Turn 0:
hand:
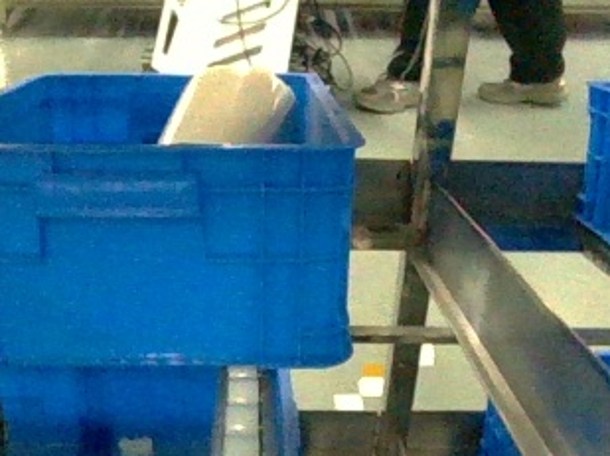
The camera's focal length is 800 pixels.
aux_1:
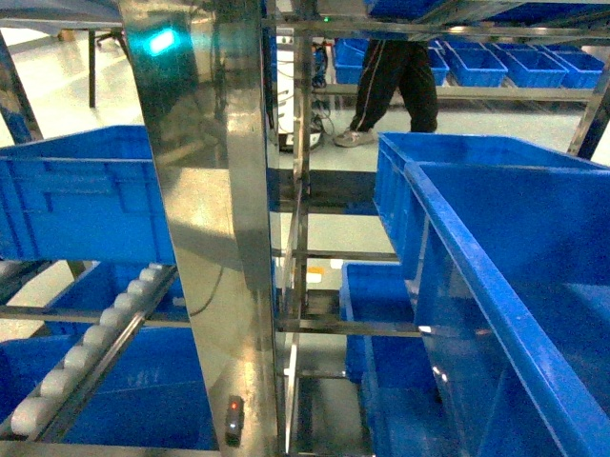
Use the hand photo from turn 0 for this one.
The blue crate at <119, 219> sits 21 inches from the camera.
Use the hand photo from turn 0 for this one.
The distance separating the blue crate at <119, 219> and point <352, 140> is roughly 6 inches.
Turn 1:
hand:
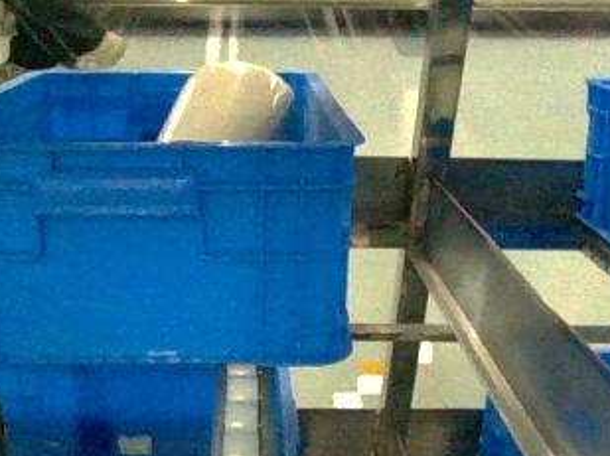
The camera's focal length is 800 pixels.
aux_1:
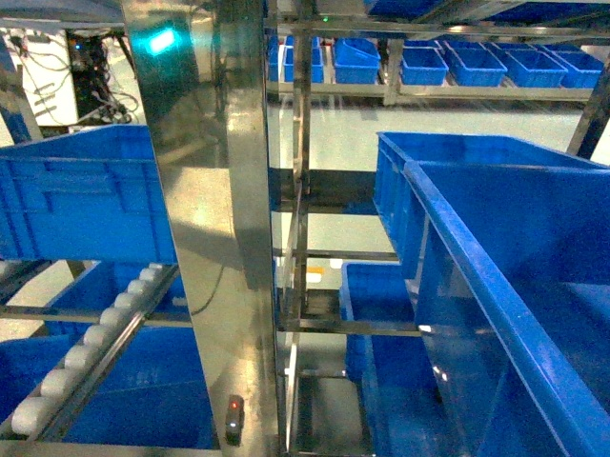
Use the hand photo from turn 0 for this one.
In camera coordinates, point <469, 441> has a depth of 47 inches.
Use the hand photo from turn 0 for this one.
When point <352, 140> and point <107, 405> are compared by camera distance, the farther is point <107, 405>.
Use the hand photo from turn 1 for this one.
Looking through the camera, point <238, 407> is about 21 inches away.
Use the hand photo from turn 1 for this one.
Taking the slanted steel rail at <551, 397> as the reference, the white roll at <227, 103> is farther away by 11 inches.
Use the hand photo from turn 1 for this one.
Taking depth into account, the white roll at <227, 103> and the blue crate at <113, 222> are 12 inches apart.
